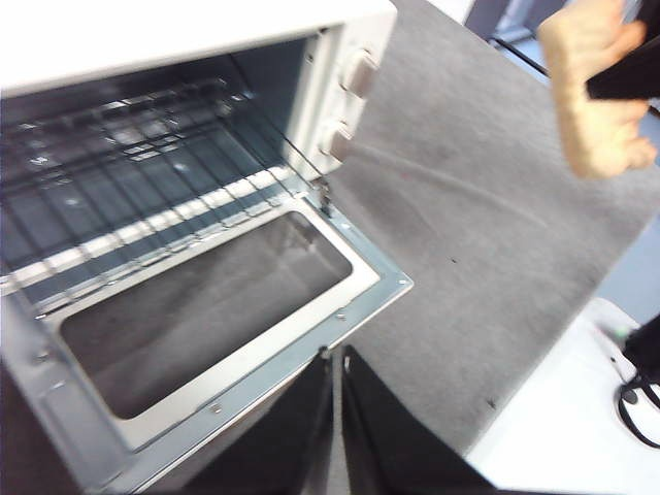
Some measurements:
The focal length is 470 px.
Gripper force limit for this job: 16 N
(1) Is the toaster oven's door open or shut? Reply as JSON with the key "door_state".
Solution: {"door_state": "open"}
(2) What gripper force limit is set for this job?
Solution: 16 N
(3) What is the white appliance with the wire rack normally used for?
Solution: It is normally used for toasting, baking or heating food.
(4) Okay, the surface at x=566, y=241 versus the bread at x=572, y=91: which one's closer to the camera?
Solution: the bread at x=572, y=91
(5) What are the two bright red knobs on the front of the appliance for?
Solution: The knobs are white, not red; they are the appliance's controls.
